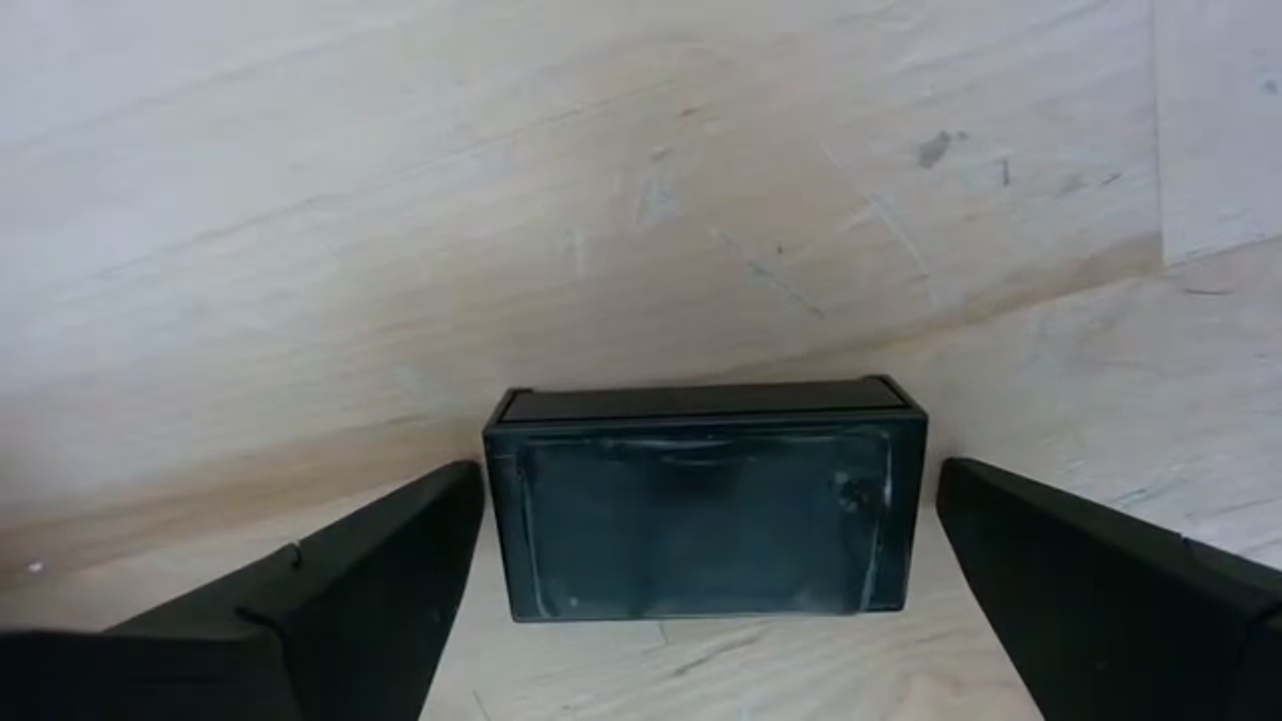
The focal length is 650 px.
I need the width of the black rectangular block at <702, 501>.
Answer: 3.5 cm
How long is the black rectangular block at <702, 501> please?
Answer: 6.1 cm
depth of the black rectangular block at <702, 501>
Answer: 9.4 cm
